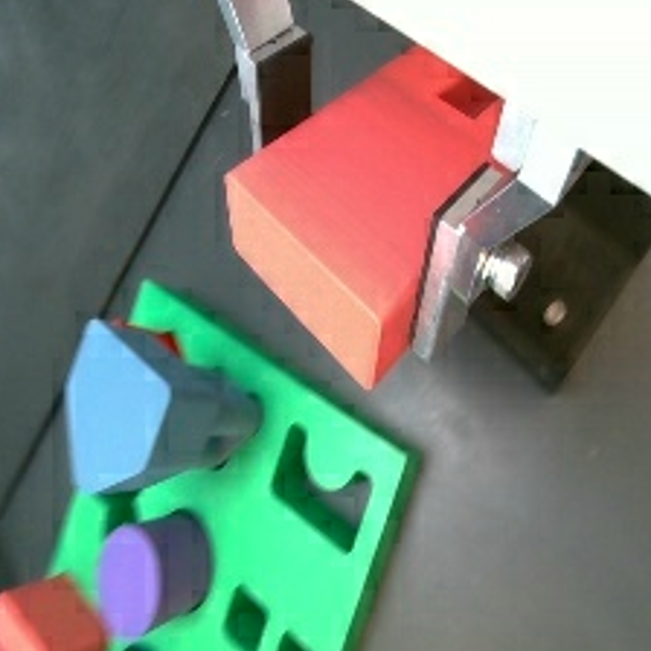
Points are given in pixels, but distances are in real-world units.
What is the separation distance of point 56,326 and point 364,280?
15.75 inches

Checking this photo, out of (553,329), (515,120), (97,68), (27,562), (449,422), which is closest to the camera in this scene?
(515,120)

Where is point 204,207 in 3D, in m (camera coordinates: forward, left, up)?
(0.407, 0.108, 0.079)

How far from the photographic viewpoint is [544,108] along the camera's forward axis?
2.68 inches

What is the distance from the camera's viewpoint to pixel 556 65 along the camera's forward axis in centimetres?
6.4

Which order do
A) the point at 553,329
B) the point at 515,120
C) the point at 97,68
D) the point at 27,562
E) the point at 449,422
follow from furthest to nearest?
the point at 27,562 > the point at 97,68 > the point at 449,422 > the point at 553,329 > the point at 515,120

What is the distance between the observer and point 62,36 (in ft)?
1.195

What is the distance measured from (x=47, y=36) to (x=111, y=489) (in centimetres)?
29.4

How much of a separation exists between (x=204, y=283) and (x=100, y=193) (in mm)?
114

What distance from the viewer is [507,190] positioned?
0.108m

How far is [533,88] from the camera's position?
0.224 ft

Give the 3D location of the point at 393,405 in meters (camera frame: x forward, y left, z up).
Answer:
(0.321, -0.048, -0.042)

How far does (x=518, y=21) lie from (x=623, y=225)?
248 millimetres

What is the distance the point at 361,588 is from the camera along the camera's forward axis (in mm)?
266

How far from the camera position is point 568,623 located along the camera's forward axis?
265 millimetres

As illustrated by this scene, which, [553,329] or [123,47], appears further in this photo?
[123,47]

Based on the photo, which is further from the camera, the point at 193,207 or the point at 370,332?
the point at 193,207

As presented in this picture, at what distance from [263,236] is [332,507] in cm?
21.9

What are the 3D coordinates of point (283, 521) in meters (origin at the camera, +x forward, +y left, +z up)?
(0.289, 0.027, -0.094)

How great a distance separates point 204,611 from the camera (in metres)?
0.303

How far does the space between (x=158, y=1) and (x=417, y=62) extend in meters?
0.278

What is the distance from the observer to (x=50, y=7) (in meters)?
0.357

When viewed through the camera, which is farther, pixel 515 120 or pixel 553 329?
pixel 553 329
